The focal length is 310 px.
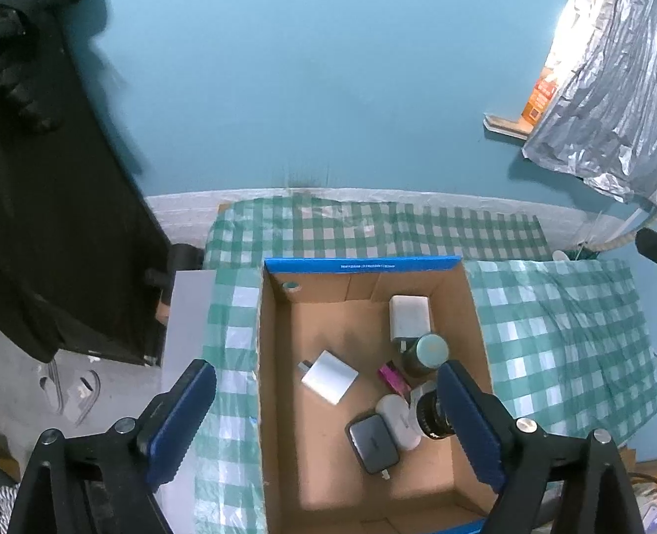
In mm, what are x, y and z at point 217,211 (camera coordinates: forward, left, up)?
(949, 368, 188)

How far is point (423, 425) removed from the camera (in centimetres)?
28.0

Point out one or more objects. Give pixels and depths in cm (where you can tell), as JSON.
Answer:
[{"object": "black lens-like cylinder", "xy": [433, 414], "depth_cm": 27.3}, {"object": "white case", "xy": [398, 420], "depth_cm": 30.8}, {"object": "dark grey charger", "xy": [372, 443], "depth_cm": 28.9}, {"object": "black garment", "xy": [30, 192]}, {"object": "green checked cloth", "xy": [564, 340], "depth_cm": 39.4}, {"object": "white charger", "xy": [409, 316], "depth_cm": 37.5}]

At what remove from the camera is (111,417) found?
33.81 inches

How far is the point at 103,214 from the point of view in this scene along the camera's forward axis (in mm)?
637

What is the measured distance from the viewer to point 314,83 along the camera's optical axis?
59.3cm

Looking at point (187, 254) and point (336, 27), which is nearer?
point (336, 27)

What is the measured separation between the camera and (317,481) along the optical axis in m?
0.293

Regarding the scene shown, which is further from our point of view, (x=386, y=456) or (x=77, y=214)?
(x=77, y=214)

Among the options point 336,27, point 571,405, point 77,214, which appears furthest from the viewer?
point 77,214

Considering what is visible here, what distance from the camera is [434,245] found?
878 mm

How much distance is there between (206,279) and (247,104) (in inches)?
17.98

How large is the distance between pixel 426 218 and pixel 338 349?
665 millimetres

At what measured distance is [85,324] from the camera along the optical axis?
1.832 feet

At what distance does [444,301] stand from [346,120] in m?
0.526

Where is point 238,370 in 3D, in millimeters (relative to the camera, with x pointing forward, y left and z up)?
(356, 113, -131)

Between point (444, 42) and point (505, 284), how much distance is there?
20.21 inches

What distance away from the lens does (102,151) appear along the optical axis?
592mm
